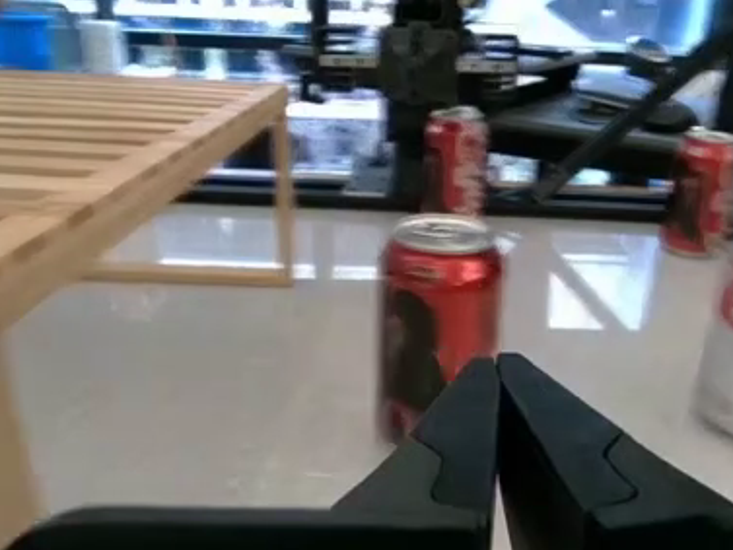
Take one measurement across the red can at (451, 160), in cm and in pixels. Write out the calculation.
Real span ≈ 6.4 cm
Edges: (425, 160), (486, 161)
Span in pixels = √((486 − 425)² + (161 − 160)²) = 61 px
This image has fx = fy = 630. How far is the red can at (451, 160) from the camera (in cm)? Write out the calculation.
Distance from the camera = focal length × real span ÷ span in pixels = 630 × 6.4 ÷ 61 = 66.1 cm
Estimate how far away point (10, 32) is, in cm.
213.3
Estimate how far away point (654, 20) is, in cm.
350.9
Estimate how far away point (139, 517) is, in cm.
3.5
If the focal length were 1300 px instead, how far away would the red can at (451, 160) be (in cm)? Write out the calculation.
Distance from the camera = focal length × real span ÷ span in pixels = 1300 × 6.4 ÷ 61 = 136.4 cm
